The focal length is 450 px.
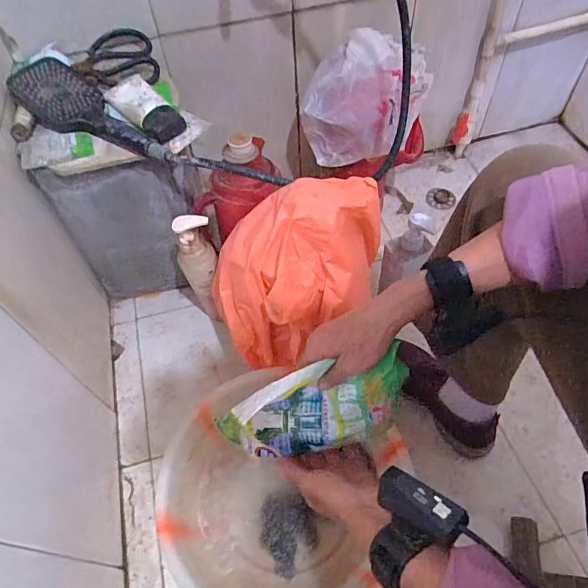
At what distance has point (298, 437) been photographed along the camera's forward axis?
49.4 centimetres

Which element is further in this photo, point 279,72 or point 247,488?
point 279,72

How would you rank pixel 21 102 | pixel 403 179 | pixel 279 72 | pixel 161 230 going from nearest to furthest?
pixel 21 102 → pixel 161 230 → pixel 279 72 → pixel 403 179

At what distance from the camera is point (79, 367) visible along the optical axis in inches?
26.60

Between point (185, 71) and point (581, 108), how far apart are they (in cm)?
87.0

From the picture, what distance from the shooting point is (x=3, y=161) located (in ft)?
2.047

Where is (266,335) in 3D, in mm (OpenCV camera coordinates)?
(-43, 64, 700)

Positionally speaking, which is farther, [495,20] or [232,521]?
[495,20]

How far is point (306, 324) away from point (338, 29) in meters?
0.650

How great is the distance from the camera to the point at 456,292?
416mm

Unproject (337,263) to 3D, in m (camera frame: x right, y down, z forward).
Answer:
(0.057, -0.040, 0.588)

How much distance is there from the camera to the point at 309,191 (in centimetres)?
55.9

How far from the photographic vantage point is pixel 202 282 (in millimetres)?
777

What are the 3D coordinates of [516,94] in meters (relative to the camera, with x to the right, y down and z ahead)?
(0.512, -0.459, 1.036)

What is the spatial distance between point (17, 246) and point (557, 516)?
2.810 feet

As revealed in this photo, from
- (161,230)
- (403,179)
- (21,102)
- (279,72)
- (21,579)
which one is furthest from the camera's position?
(403,179)

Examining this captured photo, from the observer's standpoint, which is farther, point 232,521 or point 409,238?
point 409,238

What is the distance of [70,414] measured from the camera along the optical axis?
62.4cm

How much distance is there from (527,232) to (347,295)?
0.259 m

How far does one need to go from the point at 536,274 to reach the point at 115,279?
0.735 meters

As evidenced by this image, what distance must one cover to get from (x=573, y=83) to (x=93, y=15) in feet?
3.409

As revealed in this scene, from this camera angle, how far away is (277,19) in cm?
81.1

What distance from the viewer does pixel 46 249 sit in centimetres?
69.1
